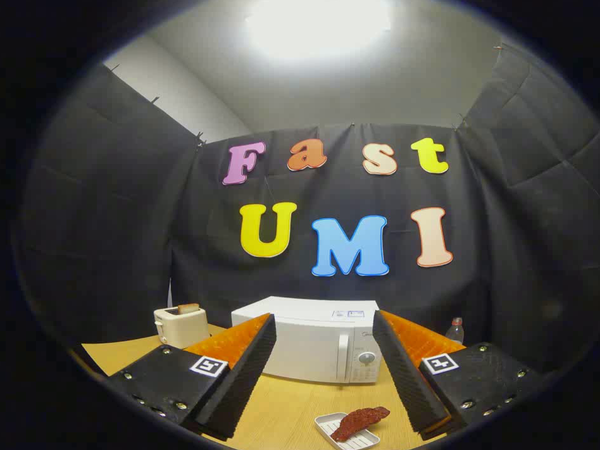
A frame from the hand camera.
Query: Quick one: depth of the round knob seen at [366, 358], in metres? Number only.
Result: 0.359
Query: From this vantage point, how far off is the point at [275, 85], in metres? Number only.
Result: 1.758
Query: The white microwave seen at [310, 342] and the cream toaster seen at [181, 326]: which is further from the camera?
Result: cream toaster
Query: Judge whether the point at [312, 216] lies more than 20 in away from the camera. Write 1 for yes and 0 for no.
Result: 1
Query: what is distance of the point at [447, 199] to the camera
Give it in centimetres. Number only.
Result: 78.2
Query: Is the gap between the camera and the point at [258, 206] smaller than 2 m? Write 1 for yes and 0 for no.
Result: 1
